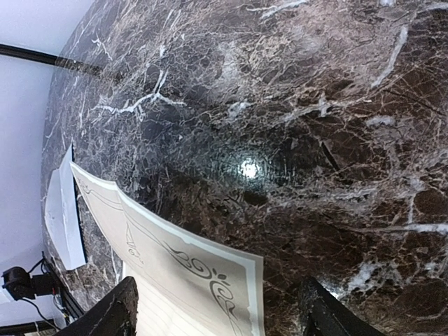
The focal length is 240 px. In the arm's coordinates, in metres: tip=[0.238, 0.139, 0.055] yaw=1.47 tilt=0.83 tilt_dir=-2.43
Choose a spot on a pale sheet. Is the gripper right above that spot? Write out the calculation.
Pale sheet: pixel (201, 283)
Where the gripper would land: (218, 290)
Error right in the image ≈ -0.005 m
Error up in the image ≈ 0.002 m
Image right, in the arm's axes = (cos(yaw), sin(yaw)) = (cos(1.47), sin(1.47)) = (0.101, 0.995)
Image up, in the arm's axes = (-sin(yaw), cos(yaw)) = (-0.995, 0.101)
Move = error right · image right + error up · image up = -0.005 · (0.101, 0.995) + 0.002 · (-0.995, 0.101) = (-0.002, -0.005) m
New position = tip + move = (0.238, 0.139) + (-0.002, -0.005) = (0.236, 0.134) m
Distance to move = √((-0.002)² + (-0.005)²) = 0.005 m
Lined up (within 0.02 m)? 0.005 < 0.02, so yes
